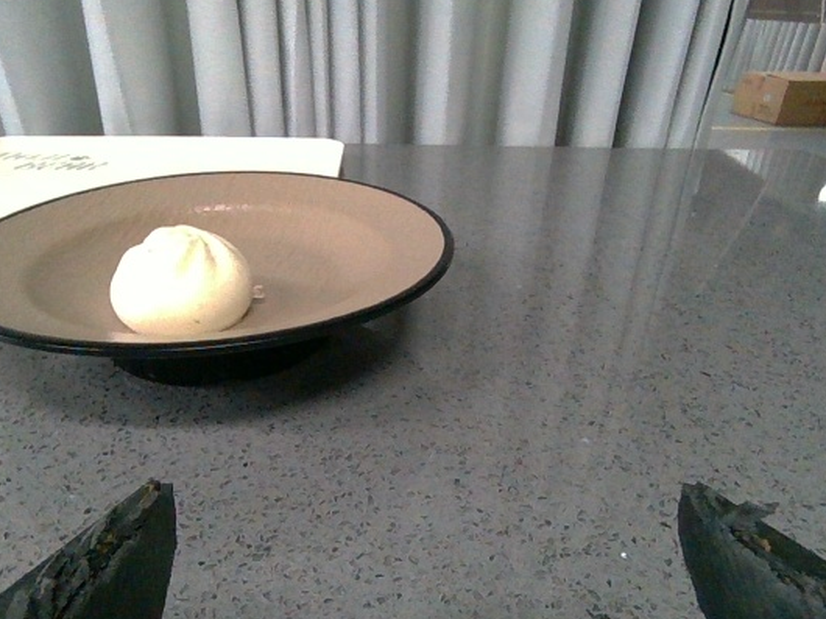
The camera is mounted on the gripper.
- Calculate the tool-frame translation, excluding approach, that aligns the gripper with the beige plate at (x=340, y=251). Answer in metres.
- left by 0.019 metres, down by 0.043 metres
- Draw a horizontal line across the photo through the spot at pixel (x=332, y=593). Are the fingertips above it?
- yes
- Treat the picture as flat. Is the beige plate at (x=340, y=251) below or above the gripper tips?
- above
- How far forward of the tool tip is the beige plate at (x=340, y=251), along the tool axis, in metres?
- 0.232 metres
